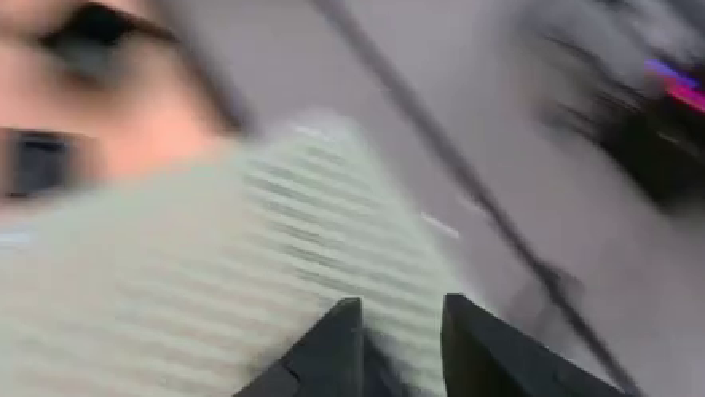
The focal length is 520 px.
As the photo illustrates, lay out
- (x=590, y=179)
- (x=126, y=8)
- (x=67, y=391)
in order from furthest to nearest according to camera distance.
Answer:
(x=590, y=179), (x=126, y=8), (x=67, y=391)

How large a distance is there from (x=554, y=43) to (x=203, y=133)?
8.110 ft

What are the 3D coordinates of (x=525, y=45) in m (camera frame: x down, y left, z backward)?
(-0.712, -0.808, -2.458)

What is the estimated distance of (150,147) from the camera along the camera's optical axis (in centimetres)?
44.3

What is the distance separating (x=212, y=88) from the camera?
494 millimetres

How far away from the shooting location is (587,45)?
2.67 meters

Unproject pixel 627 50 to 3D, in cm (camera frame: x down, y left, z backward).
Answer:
(-72.3, -134.6, -257.0)

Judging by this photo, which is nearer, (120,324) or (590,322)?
(120,324)

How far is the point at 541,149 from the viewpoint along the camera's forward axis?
2.07 m

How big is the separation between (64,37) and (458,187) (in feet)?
4.80

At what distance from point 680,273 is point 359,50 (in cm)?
149.3

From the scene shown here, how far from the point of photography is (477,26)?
239.6 cm

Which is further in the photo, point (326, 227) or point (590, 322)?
point (590, 322)

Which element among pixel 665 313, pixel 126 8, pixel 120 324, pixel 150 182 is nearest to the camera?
pixel 120 324

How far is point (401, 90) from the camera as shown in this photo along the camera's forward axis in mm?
1958

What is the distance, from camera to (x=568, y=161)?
2.08m

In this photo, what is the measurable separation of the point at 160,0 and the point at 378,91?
4.643ft

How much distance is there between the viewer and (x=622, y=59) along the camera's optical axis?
8.472ft

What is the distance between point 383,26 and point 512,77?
0.61 metres

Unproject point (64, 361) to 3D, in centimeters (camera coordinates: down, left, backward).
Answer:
(6.4, 11.4, -19.8)

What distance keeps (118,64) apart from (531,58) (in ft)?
7.42

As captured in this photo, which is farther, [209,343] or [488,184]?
[488,184]

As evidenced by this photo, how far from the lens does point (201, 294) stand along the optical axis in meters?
0.23
